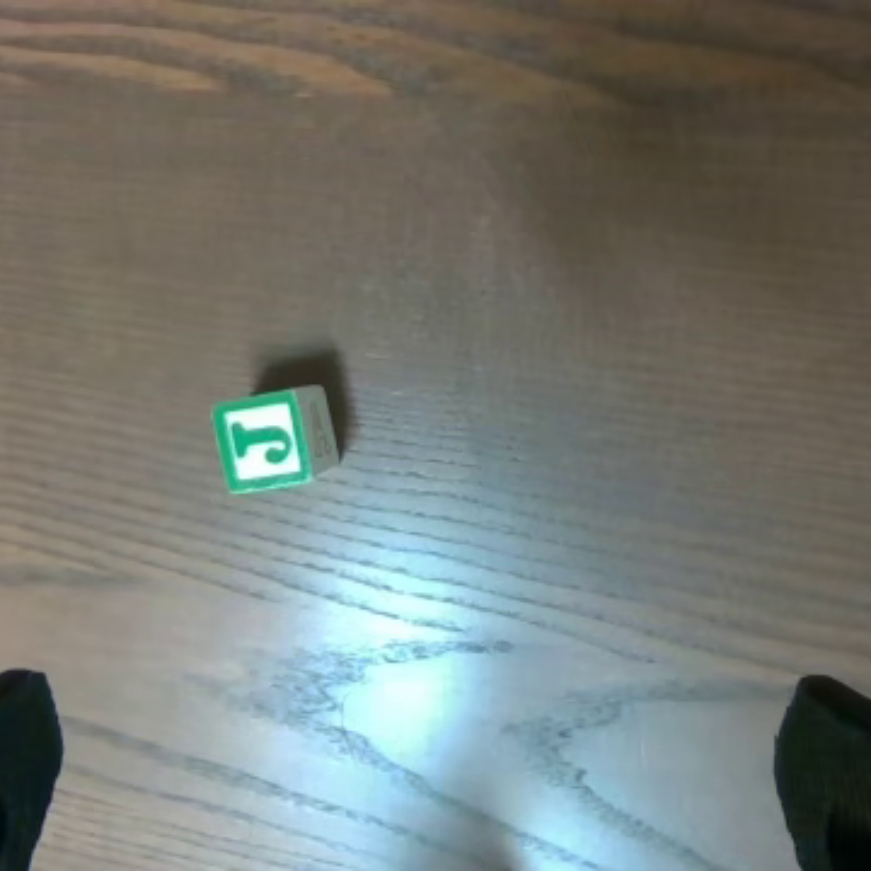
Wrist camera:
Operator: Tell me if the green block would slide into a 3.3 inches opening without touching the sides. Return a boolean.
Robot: true
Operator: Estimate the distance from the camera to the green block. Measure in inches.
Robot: 9.7
